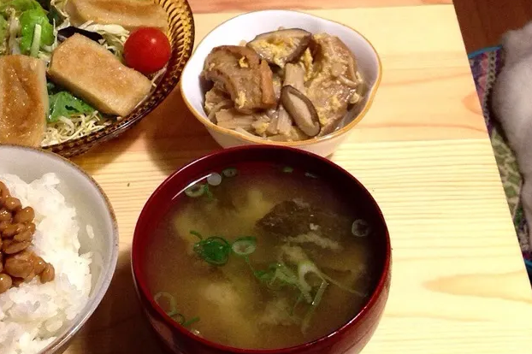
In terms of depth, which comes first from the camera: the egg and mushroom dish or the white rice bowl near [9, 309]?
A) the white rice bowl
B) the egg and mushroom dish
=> A
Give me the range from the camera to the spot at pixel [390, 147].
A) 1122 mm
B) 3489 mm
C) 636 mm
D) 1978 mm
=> C
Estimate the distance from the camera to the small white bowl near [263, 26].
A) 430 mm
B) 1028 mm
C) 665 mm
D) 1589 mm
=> C
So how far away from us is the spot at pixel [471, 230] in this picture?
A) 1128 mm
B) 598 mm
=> B
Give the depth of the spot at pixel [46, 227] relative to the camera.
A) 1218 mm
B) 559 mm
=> B
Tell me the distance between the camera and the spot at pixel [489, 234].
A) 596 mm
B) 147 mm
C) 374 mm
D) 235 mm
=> A
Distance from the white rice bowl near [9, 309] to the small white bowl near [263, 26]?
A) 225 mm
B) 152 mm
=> A
